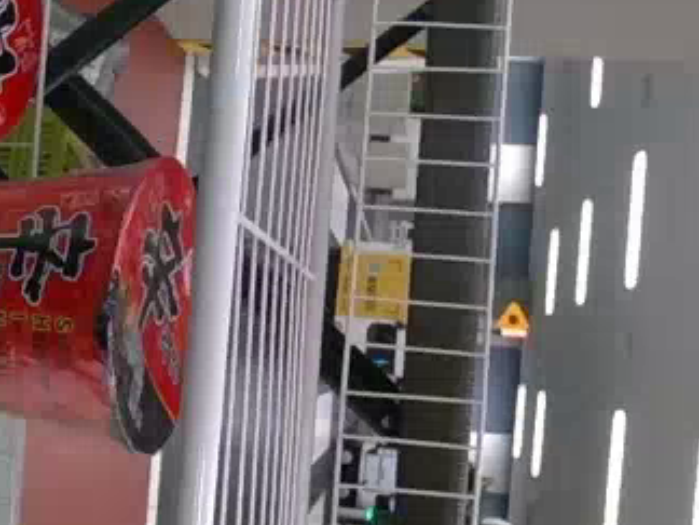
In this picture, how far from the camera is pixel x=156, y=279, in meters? ~0.377 m
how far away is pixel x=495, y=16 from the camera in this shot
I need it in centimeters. ~51.8 cm
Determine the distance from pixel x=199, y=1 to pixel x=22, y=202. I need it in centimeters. ~185.1 cm
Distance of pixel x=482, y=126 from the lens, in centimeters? ~51.5 cm
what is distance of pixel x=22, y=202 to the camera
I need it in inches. ~14.3 in
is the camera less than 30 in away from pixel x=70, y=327 yes
